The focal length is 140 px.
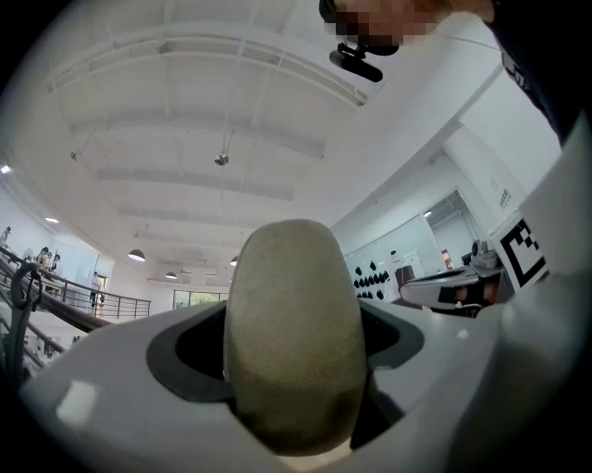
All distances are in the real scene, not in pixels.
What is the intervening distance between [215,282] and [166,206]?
447.1 centimetres

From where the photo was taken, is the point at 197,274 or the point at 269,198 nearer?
the point at 269,198

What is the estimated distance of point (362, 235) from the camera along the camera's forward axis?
156.73 inches

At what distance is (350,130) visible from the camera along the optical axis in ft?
6.13

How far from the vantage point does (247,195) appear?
3.53 metres

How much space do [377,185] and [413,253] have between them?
2353 millimetres

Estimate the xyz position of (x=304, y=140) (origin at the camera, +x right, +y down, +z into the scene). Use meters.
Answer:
(0.240, -1.799, 2.378)

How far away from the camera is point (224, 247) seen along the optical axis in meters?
5.35

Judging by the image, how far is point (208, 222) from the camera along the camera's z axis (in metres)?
4.09

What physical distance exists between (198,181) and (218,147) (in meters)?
1.10

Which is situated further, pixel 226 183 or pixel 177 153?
pixel 226 183

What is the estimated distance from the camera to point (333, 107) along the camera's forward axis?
5.844 feet

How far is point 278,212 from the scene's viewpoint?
4.35 meters

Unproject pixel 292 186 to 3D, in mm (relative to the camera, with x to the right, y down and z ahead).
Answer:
(12, -1250, 3495)

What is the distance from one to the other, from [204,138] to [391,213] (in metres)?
4.44

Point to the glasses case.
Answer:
(293, 332)

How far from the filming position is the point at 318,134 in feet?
7.44

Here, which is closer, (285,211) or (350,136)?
(350,136)
